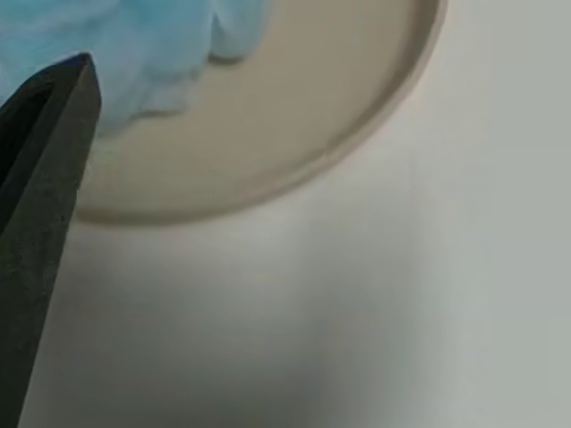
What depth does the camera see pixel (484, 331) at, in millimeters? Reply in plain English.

The depth of pixel (484, 331) is 289 mm.

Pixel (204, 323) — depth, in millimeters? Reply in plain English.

Pixel (204, 323) has a depth from the camera of 287 mm.

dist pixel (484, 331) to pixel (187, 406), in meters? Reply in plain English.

The segment joining pixel (484, 331) and pixel (187, 406) has a length of 0.101 m.

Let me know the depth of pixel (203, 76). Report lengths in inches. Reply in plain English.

From the lens, pixel (203, 76) is about 12.5 in away.

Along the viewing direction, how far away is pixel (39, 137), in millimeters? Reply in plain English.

Along the camera's viewing axis, pixel (39, 137) is 109 mm out.

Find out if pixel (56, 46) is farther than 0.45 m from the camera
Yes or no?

no

